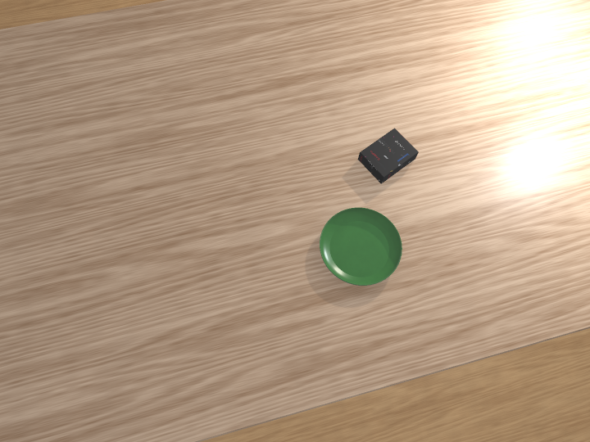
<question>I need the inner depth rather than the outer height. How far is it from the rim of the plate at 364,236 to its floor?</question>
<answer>2 cm</answer>
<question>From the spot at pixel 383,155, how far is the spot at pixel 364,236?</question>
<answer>19 cm</answer>
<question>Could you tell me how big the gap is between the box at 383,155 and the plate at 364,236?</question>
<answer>8 cm</answer>
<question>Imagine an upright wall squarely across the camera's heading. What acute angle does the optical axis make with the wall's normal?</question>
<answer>67°</answer>
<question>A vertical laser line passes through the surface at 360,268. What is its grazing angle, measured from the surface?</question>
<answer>90°</answer>
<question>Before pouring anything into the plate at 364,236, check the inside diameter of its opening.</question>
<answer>17 cm</answer>
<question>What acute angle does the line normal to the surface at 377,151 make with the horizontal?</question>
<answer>90°</answer>
